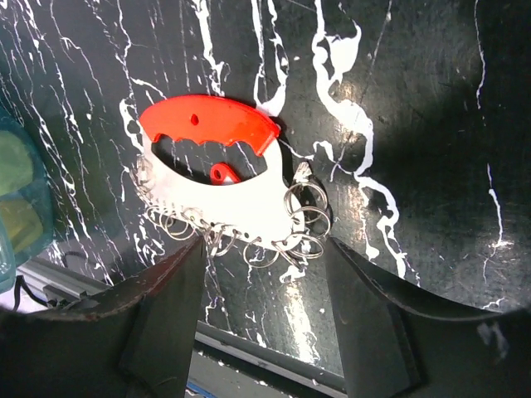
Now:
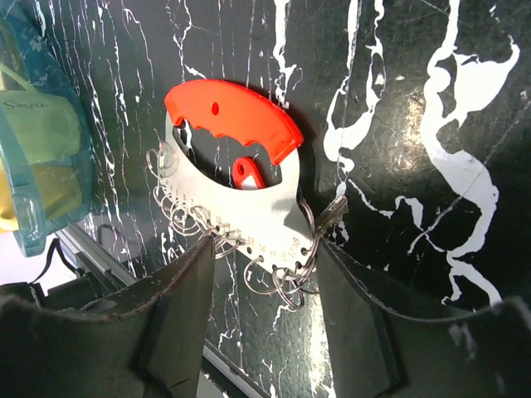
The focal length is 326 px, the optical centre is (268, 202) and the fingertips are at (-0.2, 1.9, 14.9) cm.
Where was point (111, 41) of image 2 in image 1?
[52, 68]
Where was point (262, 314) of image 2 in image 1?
[237, 273]
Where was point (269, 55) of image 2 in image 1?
[201, 57]
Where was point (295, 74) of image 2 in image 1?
[224, 68]
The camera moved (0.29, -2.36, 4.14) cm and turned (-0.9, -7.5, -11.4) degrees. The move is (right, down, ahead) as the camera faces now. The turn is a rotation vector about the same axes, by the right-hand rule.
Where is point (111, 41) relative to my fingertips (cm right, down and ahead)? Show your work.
Same point in image 1: (52, 68)
Lens distortion: small
With the camera's turn undone = (52, 68) rotated by (0.9, 7.5, 11.4) degrees = (136, 38)
Parallax in x = 136 - 111 = 25 px
Pixels from centre = 136 - 268 = -132 px
Depth = (focal length × move right - pixels from centre × move ahead) / parallax = (326 × 0.29 - (-132) × 4.14) / 25 = (94.54 - (-546.48)) / 25 = 641.02 / 25 = 25.6 cm
Right of the camera ≈ -12.5 cm
Down from the camera ≈ -12.9 cm
From the fingertips = (right, down, depth) - fingertips = (-12.5, -12.9, 25.6) - (-0.2, 1.9, 14.9) = (-12.3, -14.8, 10.7) cm
Between the fingers? no
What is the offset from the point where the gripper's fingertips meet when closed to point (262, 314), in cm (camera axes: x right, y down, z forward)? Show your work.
Same point in image 1: (237, 273)
Lens distortion: small
With the camera's turn undone = (237, 273) rotated by (0.9, 7.5, 11.4) degrees = (267, 264)
Parallax in y = 264 - 314 = -50 px
Pixels from centre = 264 - 202 = 62 px
Depth = (focal length × move down - pixels from centre × move ahead) / parallax = (326 × (-2.36) - 62 × 4.14) / (-50) = (-769.36 - 256.68) / (-50) = -1026.04 / (-50) = 20.5 cm
Right of the camera = (x - centre x) × depth / focal length = (262 - 268) × 20.5 / 326 = -0.4 cm
Down from the camera = (y - centre y) × depth / focal length = (314 - 202) × 20.5 / 326 = 7.0 cm
From the fingertips = (right, down, depth) - fingertips = (-0.4, 7.0, 20.5) - (-0.2, 1.9, 14.9) = (-0.2, 5.1, 5.6) cm
Between the fingers? no
